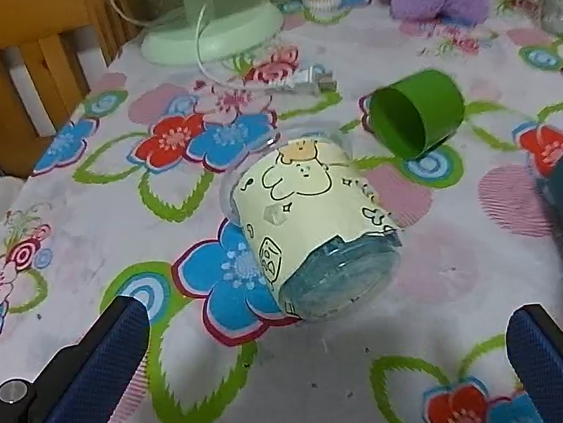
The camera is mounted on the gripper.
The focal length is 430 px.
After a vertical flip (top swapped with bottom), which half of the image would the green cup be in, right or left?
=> right
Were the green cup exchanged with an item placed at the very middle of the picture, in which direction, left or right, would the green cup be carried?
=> left
